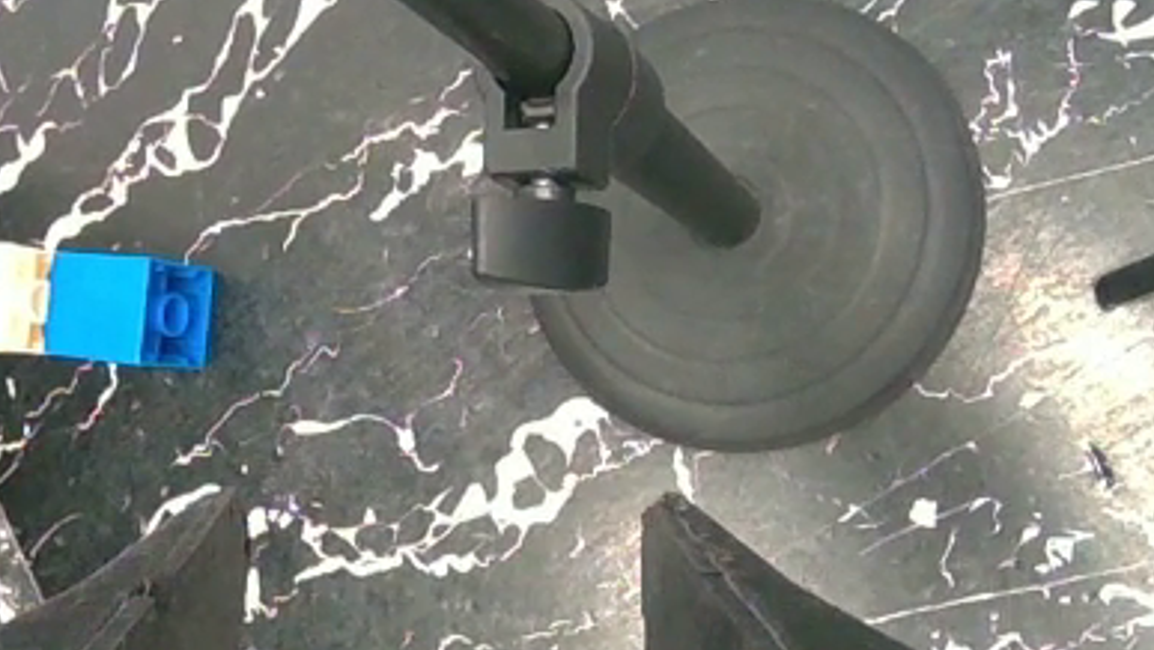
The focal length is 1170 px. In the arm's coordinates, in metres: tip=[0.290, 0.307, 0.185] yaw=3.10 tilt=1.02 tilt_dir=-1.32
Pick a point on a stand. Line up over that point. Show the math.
Stand: at (770, 272)
Where the gripper would land: (723, 496)
Offset right in the picture ~ 0.015 m
Offset up in the picture ~ 0.056 m
Picture right, in the arm's axes = (cos(yaw), sin(yaw)) = (cos(3.10), sin(3.10)) = (-0.999, 0.042)
Picture up, in the arm's axes = (-sin(yaw), cos(yaw)) = (-0.042, -0.999)
Move = offset right * picture right + offset up * picture up = 0.015 * (-0.999, 0.042) + 0.056 * (-0.042, -0.999) = (-0.017, -0.055) m
New position = tip + move = (0.290, 0.307) + (-0.017, -0.055) = (0.273, 0.252) m
Length of the move = sqrt((-0.017)**2 + (-0.055)**2) = 0.058 m
Already lined up (within 0.02 m)? 0.058 >= 0.02, so no
